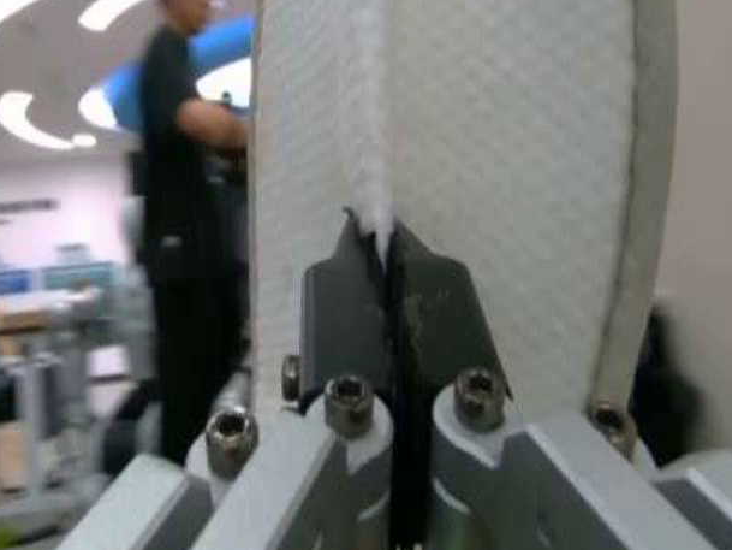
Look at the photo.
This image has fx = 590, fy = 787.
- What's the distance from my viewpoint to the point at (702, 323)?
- Roughly 1.31 metres
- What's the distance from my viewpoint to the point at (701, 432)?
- Roughly 1.34 metres
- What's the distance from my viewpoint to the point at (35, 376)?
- Roughly 2.56 metres
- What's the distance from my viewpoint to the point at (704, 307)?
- Roughly 1.29 metres
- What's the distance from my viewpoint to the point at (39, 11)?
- Roughly 4.22 metres
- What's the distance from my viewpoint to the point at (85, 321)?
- Roughly 2.38 metres
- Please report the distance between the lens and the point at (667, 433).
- Roughly 1.34 metres
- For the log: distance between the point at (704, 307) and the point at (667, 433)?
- Roughly 0.22 metres
